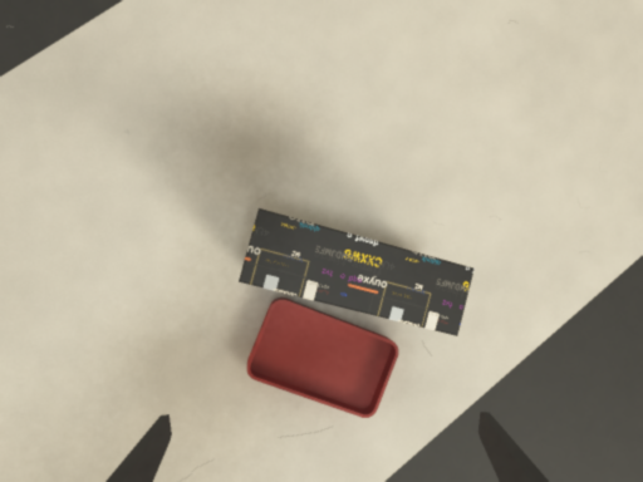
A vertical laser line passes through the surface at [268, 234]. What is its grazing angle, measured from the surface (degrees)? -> 90°
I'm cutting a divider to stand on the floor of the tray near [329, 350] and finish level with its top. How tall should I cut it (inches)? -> 0.3 inches
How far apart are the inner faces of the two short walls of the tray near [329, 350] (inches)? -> 2.8 inches
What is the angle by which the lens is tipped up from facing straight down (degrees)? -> 9°
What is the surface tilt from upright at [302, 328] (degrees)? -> 90°
